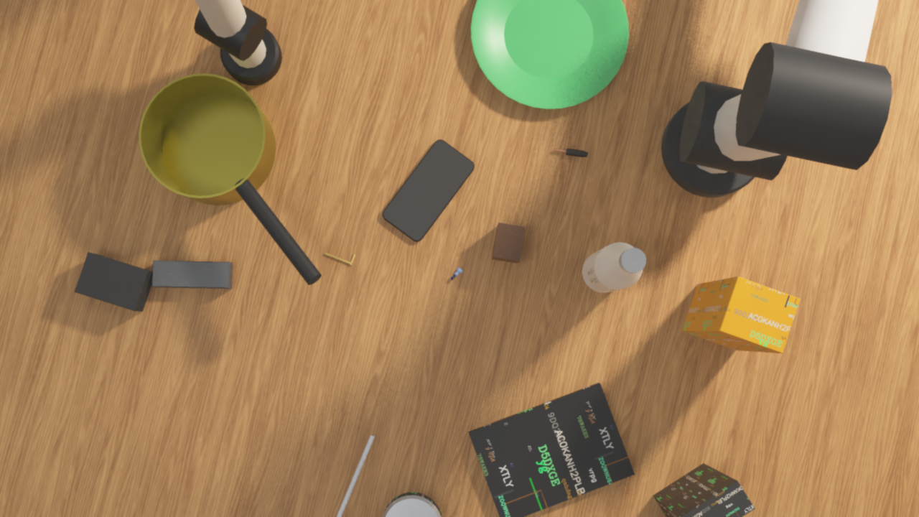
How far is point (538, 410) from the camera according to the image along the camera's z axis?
136.9 centimetres

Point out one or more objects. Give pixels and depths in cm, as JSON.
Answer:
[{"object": "box", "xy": [742, 315], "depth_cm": 120.1}, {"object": "bottle", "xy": [614, 268], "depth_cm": 122.0}]

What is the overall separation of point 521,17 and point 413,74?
0.179 metres

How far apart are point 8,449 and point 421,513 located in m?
0.587

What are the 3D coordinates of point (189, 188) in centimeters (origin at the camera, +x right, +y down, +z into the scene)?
(-38.6, -10.0, 139.6)

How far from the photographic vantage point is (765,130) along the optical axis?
0.969 metres

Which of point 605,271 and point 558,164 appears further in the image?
point 558,164

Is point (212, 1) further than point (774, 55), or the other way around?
point (212, 1)

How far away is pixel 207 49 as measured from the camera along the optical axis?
1.416 meters

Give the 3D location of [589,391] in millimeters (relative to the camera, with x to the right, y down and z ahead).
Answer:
(183, 188, 1371)

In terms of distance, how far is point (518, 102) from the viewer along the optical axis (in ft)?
4.644

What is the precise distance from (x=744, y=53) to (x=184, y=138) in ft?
2.703

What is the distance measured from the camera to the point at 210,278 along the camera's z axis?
53.83 inches

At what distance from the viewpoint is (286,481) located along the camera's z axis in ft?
4.498

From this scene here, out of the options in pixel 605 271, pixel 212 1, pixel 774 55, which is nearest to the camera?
pixel 774 55

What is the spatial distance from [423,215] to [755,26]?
1.838 feet

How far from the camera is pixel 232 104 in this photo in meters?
1.406

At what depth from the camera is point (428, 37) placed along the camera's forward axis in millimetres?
1421
